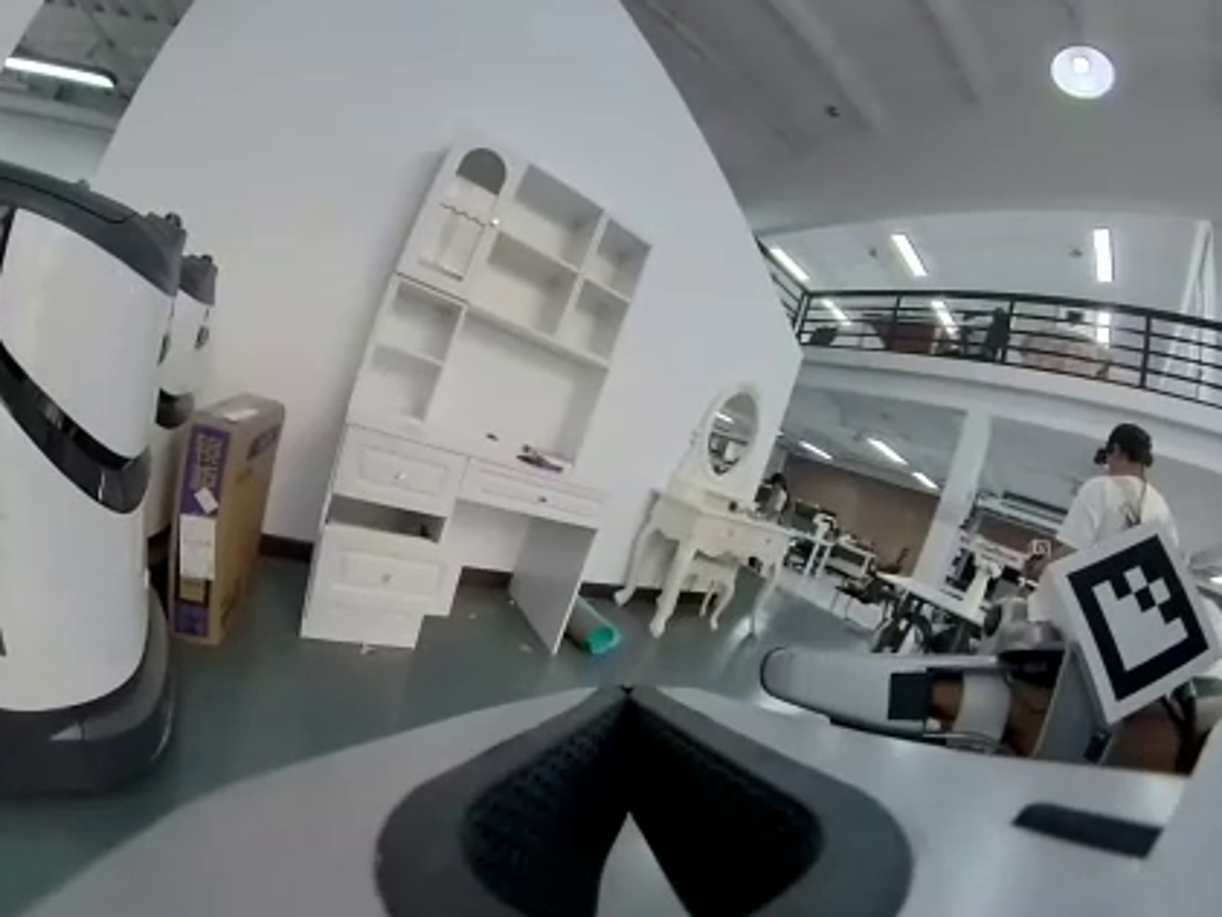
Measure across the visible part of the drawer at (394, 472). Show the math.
True size: about 37.4 cm
Edges: (339, 458), (458, 488)
Size in pixels = sqrt((458 - 339)^2 + (488 - 458)^2) = 123 px
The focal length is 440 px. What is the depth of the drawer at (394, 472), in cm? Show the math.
Distance = focal length * true size / size in pixels = 440 * 37.4 / 123 = 133.8 cm
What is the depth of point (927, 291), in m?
4.115
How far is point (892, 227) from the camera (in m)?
4.117
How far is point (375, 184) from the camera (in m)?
1.432
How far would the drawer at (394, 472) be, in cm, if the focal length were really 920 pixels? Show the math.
Distance = focal length * true size / size in pixels = 920 * 37.4 / 123 = 279.7 cm
